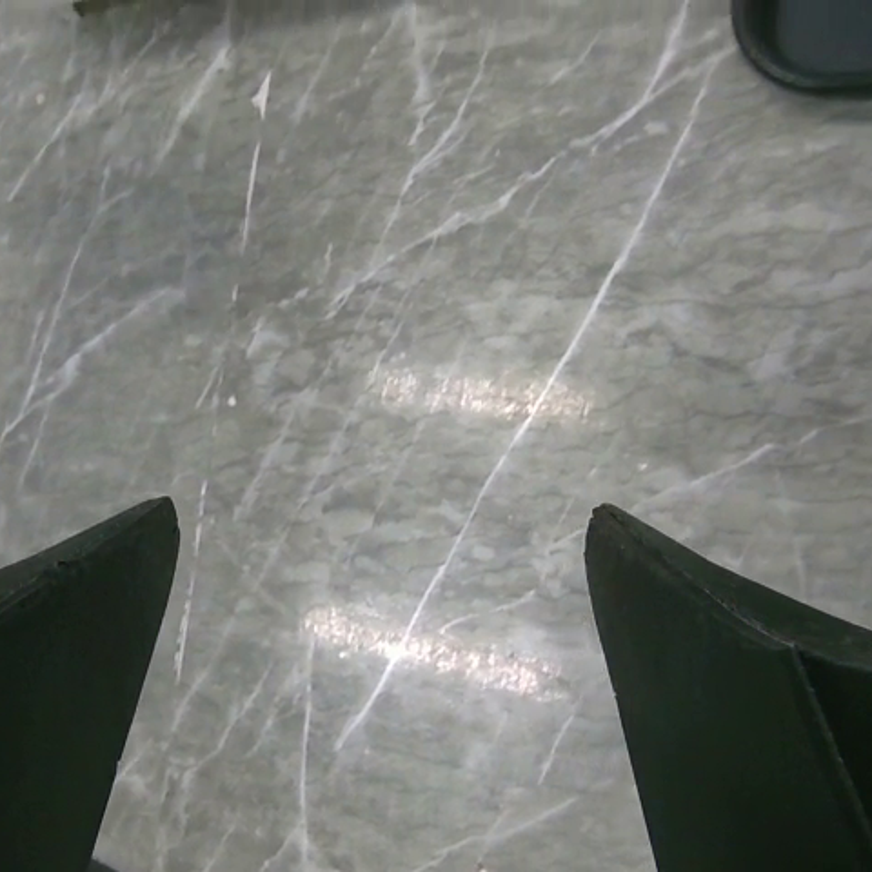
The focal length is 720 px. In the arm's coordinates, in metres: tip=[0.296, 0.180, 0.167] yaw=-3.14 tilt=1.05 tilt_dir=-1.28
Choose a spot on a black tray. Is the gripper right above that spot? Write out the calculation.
Black tray: at (809, 44)
Spot straight below the gripper: (565, 515)
Offset right in the image ~ 0.096 m
Offset up in the image ~ 0.172 m
Image right, in the arm's axes = (cos(yaw), sin(yaw)) = (cos(-3.14), sin(-3.14)) = (-1.000, -0.002)
Image up, in the arm's axes = (-sin(yaw), cos(yaw)) = (0.002, -1.000)
Move = offset right * image right + offset up * image up = 0.096 * (-1.000, -0.002) + 0.172 * (0.002, -1.000) = (-0.096, -0.172) m
New position = tip + move = (0.296, 0.180) + (-0.096, -0.172) = (0.200, 0.008) m
Length of the move = sqrt((-0.096)**2 + (-0.172)**2) = 0.197 m
Lined up (within 0.02 m)? 0.197 >= 0.02, so no
